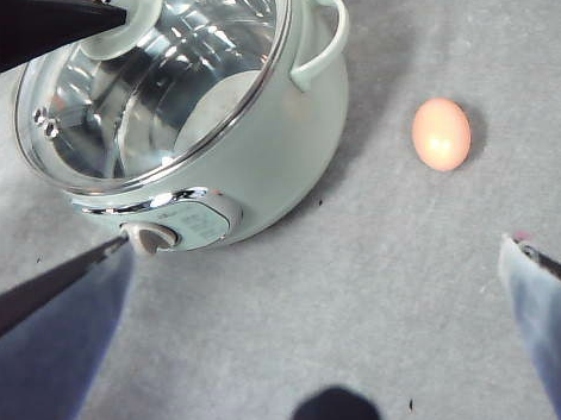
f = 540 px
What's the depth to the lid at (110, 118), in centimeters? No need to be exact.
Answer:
47
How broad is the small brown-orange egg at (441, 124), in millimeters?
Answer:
42
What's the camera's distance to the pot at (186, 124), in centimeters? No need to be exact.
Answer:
51
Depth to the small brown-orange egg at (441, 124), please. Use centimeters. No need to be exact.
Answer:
39
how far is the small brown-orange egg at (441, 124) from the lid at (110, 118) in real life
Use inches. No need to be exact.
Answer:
11
